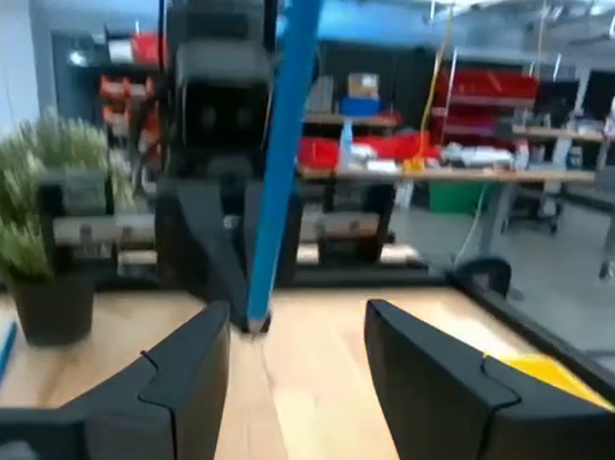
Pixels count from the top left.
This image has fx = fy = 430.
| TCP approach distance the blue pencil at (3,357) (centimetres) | 24.7 |
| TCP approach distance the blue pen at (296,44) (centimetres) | 2.4 |
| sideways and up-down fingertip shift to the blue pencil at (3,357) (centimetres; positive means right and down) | -25.1, +19.0 |
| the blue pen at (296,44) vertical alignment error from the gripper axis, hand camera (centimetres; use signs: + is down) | -6.4 |
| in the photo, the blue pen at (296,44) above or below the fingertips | above |
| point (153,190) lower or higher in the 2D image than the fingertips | higher |
